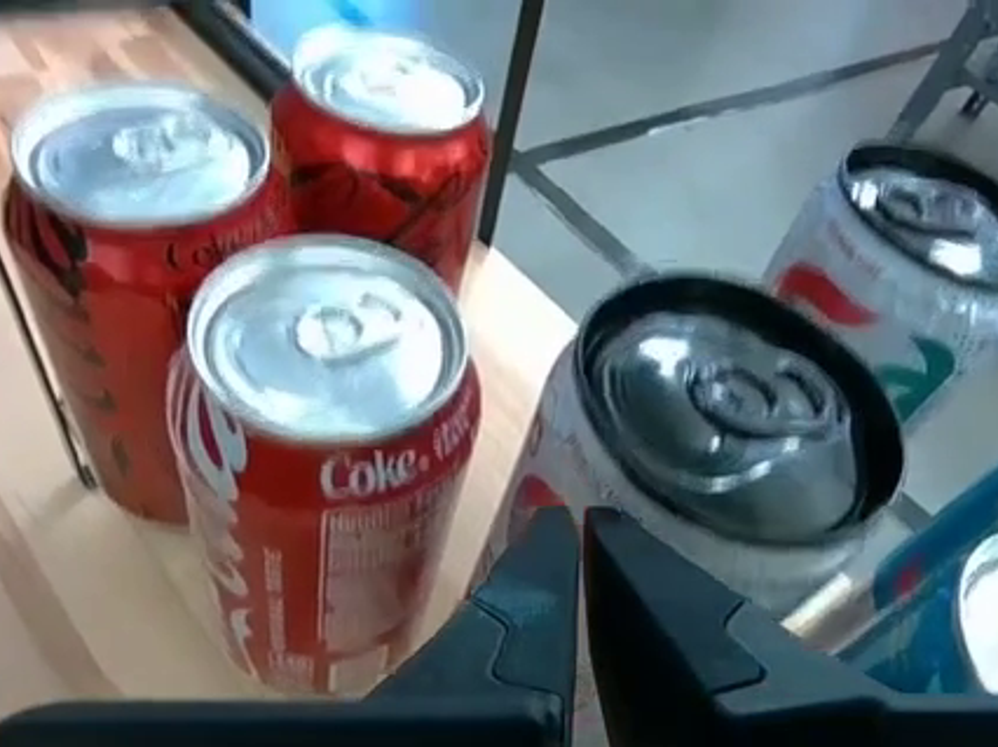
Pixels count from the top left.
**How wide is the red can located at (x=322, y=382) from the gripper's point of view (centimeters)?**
5.8 centimeters.

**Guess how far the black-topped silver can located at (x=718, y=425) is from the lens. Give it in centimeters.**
11.9 centimeters.

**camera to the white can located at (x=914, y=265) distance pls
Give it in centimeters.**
15.9 centimeters.

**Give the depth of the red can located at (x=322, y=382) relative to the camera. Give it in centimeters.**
14.3 centimeters.

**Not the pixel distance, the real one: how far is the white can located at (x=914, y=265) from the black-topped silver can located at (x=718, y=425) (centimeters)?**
7.4 centimeters.

